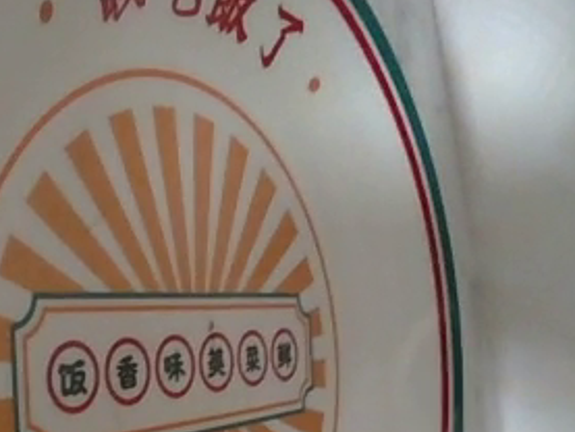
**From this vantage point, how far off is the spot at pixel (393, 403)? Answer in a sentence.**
From where the picture was taken, the spot at pixel (393, 403) is about 227 millimeters away.

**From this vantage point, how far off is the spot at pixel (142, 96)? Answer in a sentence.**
From where the picture was taken, the spot at pixel (142, 96) is about 159 millimeters away.

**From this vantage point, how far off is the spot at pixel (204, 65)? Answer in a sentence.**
From where the picture was taken, the spot at pixel (204, 65) is about 176 millimeters away.

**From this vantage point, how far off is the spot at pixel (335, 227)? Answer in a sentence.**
From where the picture was taken, the spot at pixel (335, 227) is about 221 millimeters away.

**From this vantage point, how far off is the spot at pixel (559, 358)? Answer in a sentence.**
From where the picture was taken, the spot at pixel (559, 358) is about 336 millimeters away.

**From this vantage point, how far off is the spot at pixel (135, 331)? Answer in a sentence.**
From where the picture was taken, the spot at pixel (135, 331) is about 152 millimeters away.

